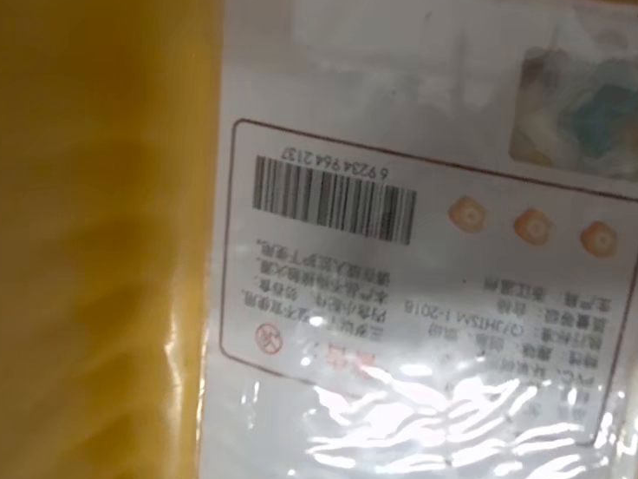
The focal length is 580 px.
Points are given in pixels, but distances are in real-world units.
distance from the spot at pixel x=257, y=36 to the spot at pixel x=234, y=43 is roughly 0.6 centimetres
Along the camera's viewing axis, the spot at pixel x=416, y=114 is 12.7 centimetres out.
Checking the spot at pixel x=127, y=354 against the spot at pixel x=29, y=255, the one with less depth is the spot at pixel x=29, y=255.
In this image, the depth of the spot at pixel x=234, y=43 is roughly 13.8 centimetres.
